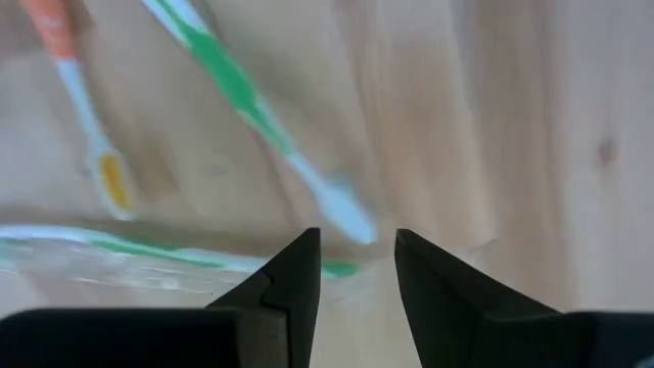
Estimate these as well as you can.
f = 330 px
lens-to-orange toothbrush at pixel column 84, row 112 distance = 0.13 metres
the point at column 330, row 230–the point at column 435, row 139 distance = 0.06 metres
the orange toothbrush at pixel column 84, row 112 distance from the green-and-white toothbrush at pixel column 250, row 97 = 0.07 metres
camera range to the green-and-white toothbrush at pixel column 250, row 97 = 0.14 metres
